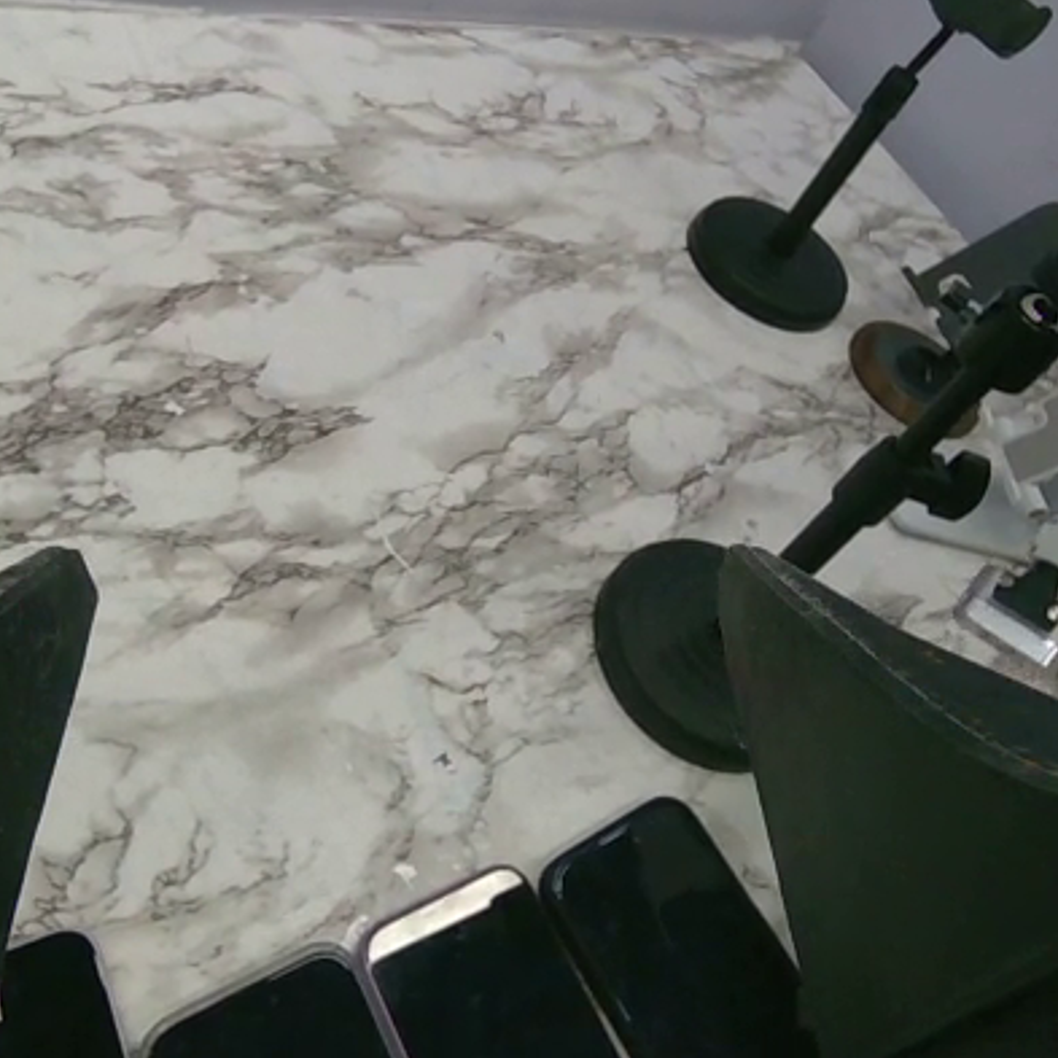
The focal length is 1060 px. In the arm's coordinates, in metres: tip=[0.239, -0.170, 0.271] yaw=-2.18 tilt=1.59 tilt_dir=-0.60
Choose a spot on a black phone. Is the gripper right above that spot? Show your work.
Black phone: pixel (297, 1018)
Where the gripper would land: (170, 1001)
Offset right in the image ≈ 0.039 m
Offset up in the image ≈ -0.004 m
Image right, in the arm's axes = (cos(yaw), sin(yaw)) = (cos(-2.18), sin(-2.18)) = (-0.572, -0.820)
Image up, in the arm's axes = (-sin(yaw), cos(yaw)) = (0.820, -0.572)
Move = offset right × image right + offset up × image up = 0.039 × (-0.572, -0.820) + (-0.004) × (0.820, -0.572) = (-0.026, -0.030) m
Goal = tip + move = (0.239, -0.170) + (-0.026, -0.030) = (0.213, -0.200) m
Distance to move = √((-0.026)² + (-0.030)²) = 0.040 m
Lined up (within 0.02 m)? 0.040 ≥ 0.02, so no
